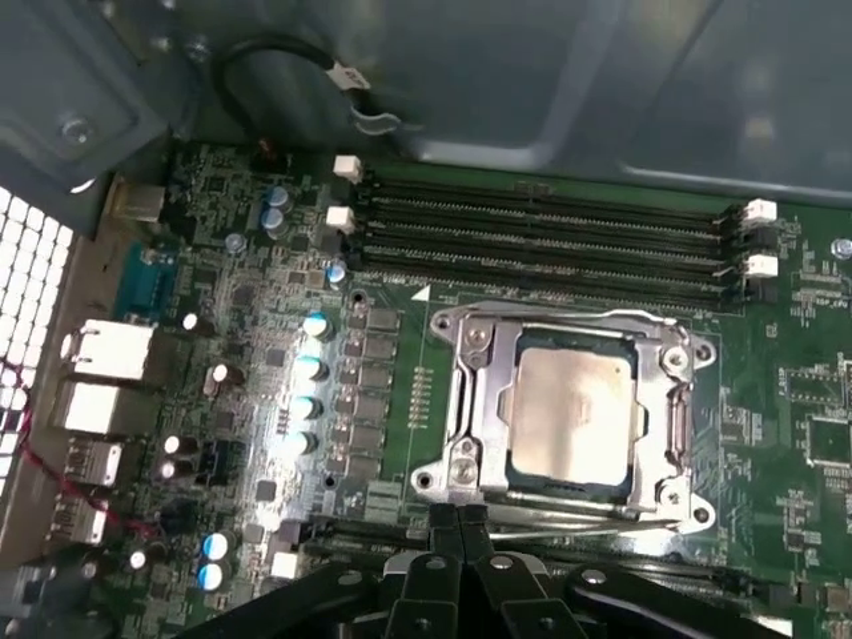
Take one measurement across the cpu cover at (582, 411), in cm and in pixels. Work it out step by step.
Real size ~ 8.2 cm
Opposite edges: (450, 396), (691, 424)
Apparent size = sqrt((691 - 450)**2 + (424 - 396)**2) = 243 px
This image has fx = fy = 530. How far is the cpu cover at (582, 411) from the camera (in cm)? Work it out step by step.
Depth = focal length * real size / apparent size = 530 * 8.2 / 243 = 17.9 cm
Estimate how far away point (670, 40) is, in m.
0.136
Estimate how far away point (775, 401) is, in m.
0.185
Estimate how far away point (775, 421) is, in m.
0.184
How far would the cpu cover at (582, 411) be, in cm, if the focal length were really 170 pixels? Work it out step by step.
Depth = focal length * real size / apparent size = 170 * 8.2 / 243 = 5.7 cm
